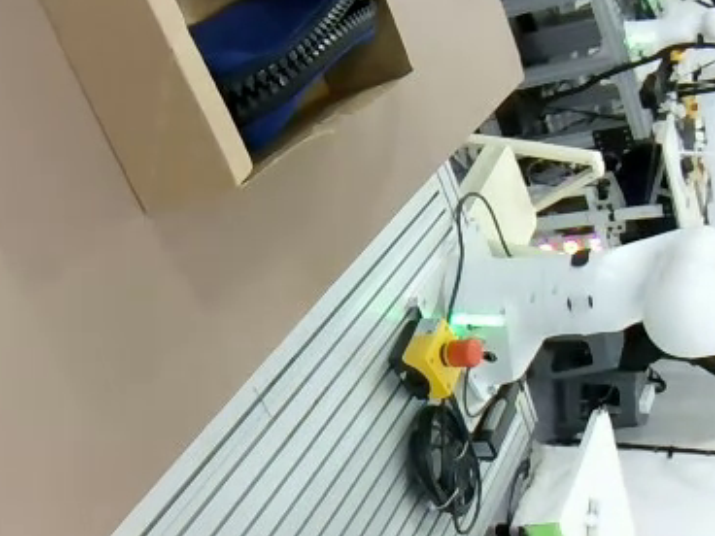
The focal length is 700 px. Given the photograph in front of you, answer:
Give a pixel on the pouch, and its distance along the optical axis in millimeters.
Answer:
(284,45), 405 millimeters

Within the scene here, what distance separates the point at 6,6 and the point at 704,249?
0.780m

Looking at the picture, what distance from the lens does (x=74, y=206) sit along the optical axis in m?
0.389

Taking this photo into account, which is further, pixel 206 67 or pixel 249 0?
pixel 249 0

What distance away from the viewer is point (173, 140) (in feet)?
1.279

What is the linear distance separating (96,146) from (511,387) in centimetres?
83.9

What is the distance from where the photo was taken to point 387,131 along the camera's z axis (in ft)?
2.210

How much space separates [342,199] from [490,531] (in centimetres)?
72.3

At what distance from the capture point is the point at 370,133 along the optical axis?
0.649 m

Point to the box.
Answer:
(154, 76)

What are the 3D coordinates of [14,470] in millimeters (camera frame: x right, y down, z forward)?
(-185, 106, 338)

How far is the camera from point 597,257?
0.891 metres

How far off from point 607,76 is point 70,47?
222.7 centimetres

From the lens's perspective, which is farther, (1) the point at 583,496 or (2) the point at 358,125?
(1) the point at 583,496

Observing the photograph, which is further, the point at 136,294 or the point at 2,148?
the point at 136,294

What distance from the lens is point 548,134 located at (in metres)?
2.909

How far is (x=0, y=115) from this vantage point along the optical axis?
35.3 centimetres

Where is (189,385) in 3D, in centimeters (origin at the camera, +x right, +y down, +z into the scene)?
(-11.0, 7.6, 45.0)

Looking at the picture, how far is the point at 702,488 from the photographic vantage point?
2744mm
